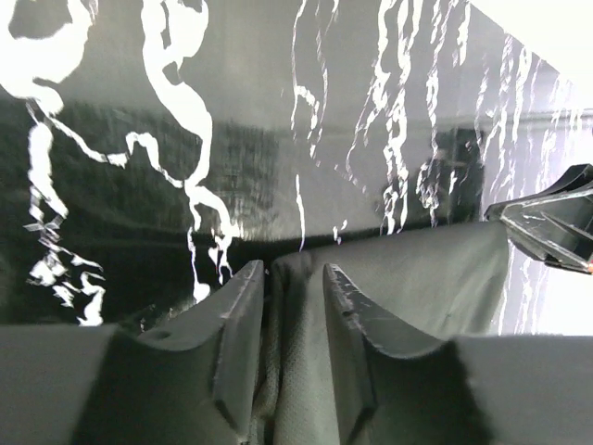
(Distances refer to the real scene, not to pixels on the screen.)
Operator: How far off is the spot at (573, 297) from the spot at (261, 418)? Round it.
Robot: 0.74m.
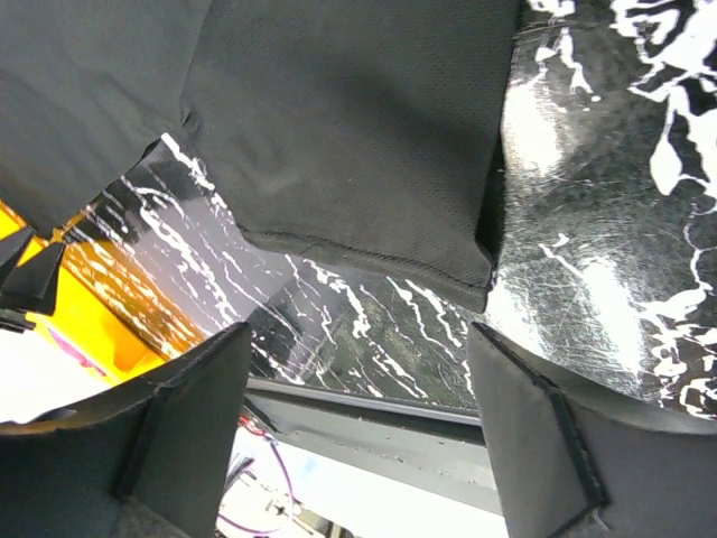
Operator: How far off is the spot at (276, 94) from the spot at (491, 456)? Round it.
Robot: 0.15m.
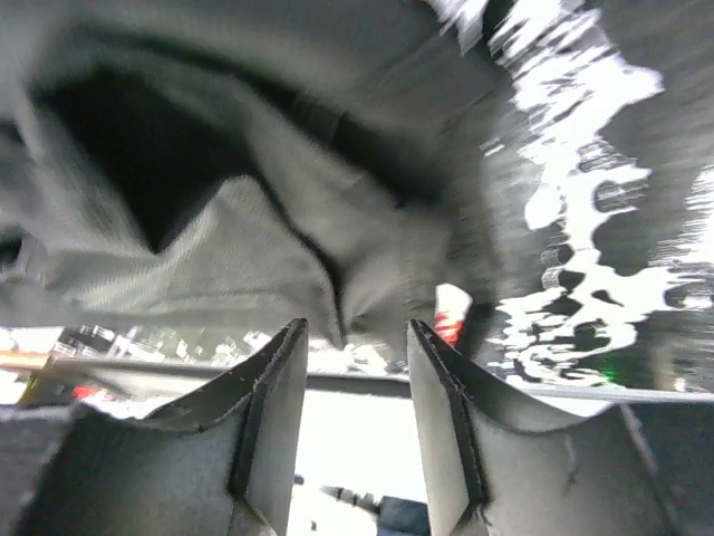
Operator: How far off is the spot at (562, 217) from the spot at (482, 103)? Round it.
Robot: 0.05m.
